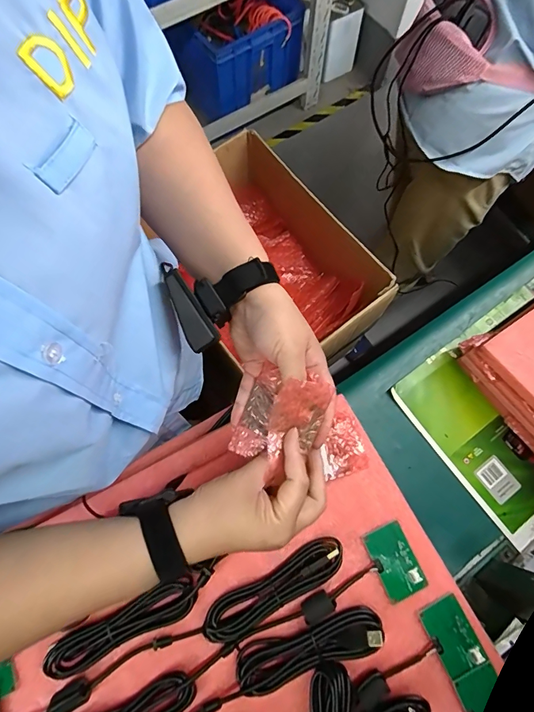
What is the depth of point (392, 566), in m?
0.414
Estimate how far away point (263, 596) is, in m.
0.387
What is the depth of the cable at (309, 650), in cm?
37.3
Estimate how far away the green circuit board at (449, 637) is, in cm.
39.3
